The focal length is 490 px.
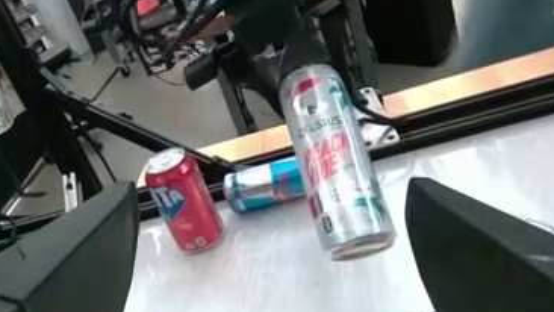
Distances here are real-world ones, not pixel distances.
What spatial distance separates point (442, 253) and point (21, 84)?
655 mm

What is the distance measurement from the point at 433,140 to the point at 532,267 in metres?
0.620

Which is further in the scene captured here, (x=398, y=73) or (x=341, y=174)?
(x=398, y=73)

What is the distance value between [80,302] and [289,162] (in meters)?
0.575

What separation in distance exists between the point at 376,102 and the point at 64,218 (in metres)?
0.756

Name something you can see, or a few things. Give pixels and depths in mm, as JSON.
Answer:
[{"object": "can", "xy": [333, 158], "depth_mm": 389}]

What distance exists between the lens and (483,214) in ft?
0.306

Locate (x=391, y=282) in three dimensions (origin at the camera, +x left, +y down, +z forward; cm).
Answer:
(-10.9, 12.1, 49.8)

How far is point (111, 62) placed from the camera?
14.124 ft

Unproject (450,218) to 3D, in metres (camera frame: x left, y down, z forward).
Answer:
(-0.032, 0.012, 0.097)

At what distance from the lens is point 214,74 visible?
424 mm

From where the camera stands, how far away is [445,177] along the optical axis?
1.999ft

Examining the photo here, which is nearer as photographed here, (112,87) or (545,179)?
(545,179)

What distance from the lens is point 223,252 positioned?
2.003 feet

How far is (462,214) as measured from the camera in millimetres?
95

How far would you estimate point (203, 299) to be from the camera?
55.1 cm

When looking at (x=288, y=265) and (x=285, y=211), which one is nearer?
(x=288, y=265)

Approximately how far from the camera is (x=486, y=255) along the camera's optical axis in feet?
0.288
